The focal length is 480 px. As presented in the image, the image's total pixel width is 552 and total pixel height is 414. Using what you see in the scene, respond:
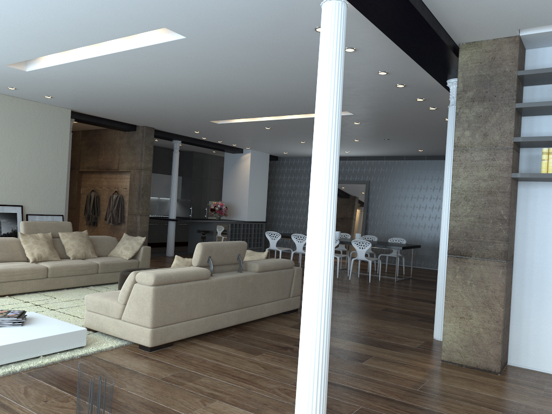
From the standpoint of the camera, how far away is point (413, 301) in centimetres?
765

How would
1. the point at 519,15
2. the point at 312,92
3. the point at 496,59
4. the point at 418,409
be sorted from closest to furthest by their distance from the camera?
the point at 418,409, the point at 519,15, the point at 496,59, the point at 312,92

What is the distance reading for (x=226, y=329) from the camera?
5.22 m

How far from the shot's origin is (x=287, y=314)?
6128 mm

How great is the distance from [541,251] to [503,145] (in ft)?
3.48

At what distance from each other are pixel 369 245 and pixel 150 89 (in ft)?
16.6

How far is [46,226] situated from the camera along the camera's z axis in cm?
723

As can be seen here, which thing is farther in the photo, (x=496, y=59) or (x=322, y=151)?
(x=496, y=59)

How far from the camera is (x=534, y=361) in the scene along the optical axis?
174 inches

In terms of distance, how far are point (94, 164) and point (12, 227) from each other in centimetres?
361

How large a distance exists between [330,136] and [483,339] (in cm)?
265

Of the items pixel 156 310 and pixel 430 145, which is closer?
pixel 156 310

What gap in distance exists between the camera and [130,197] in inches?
423

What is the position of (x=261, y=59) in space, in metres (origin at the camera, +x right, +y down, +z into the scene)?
(-0.16, -1.64, 5.33)

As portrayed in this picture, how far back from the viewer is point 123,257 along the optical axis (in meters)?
7.73

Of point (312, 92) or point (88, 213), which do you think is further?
point (88, 213)

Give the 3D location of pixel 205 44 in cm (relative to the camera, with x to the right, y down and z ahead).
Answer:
(-73, -168, 494)

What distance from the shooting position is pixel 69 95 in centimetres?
785

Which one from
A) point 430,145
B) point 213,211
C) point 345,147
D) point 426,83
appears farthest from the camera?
point 213,211

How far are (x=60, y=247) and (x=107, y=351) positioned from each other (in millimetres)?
3612

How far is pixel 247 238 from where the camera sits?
14.0 metres

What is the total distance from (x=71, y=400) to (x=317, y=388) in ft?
5.39

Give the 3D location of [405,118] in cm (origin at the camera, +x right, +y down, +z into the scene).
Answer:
(220, -149, 811)
